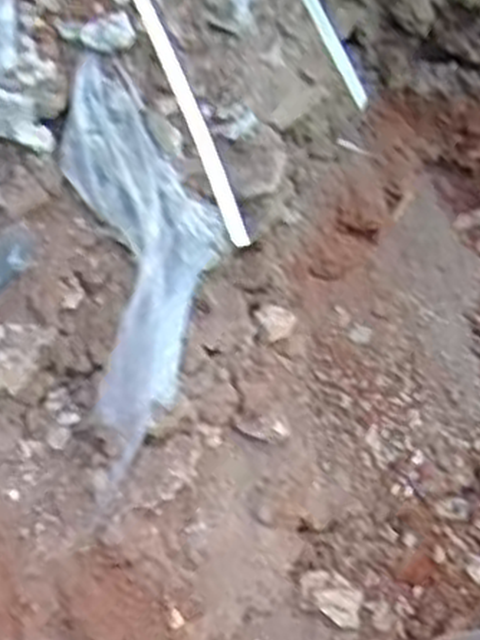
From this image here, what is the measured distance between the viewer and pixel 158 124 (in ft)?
2.585

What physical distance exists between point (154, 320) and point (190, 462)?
155 millimetres

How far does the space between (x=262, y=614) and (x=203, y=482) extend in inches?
6.47

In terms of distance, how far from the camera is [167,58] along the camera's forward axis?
0.741 m

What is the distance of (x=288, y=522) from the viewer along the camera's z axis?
3.257 ft

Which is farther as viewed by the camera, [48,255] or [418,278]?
[418,278]

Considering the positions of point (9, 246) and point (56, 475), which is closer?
point (9, 246)

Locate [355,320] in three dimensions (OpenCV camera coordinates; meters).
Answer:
(0.128, 0.000, 1.055)

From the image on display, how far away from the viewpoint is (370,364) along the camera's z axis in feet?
3.468

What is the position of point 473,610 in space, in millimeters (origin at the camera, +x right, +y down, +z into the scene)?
(257, 318, 1057)

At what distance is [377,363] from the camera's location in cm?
106.1

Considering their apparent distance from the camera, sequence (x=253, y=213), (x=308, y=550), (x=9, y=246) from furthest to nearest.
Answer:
(x=308, y=550)
(x=253, y=213)
(x=9, y=246)

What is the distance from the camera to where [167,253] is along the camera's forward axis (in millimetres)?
807

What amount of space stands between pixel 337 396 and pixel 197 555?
0.759 feet

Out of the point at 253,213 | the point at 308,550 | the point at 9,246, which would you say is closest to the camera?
the point at 9,246

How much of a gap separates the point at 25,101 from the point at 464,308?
580 mm

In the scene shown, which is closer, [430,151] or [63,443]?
[63,443]

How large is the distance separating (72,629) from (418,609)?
38.6cm

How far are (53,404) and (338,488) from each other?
0.332 m

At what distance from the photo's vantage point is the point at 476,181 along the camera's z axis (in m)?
1.071

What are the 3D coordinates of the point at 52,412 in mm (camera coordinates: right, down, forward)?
(-172, 84, 877)

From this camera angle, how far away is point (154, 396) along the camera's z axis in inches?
33.68

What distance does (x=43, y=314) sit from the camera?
2.615 ft
